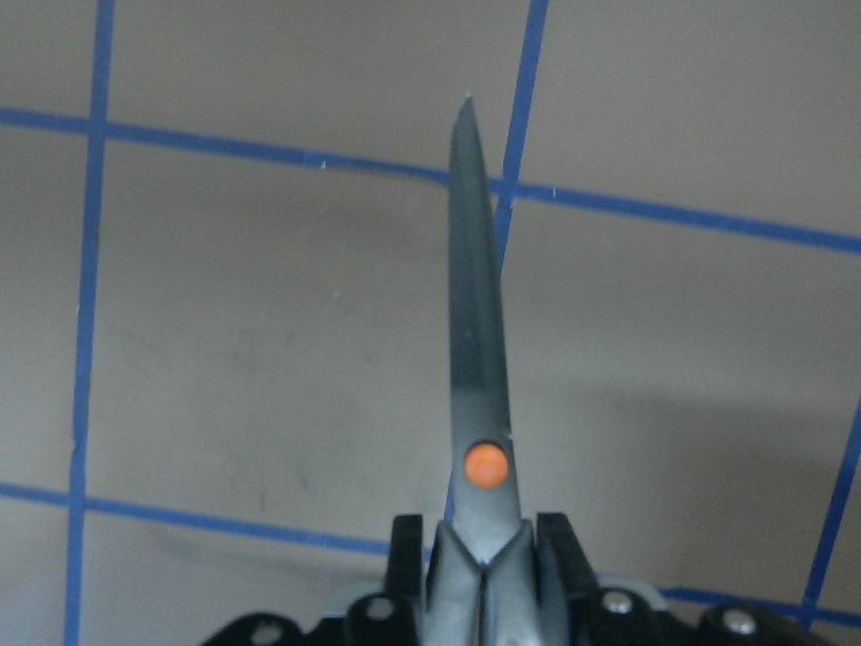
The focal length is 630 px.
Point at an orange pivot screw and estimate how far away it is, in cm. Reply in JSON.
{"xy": [486, 464], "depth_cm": 14.5}
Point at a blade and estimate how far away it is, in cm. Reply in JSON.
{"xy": [486, 521], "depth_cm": 14.6}
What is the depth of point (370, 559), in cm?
40.3
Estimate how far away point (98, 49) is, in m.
0.351
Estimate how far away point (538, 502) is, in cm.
39.5
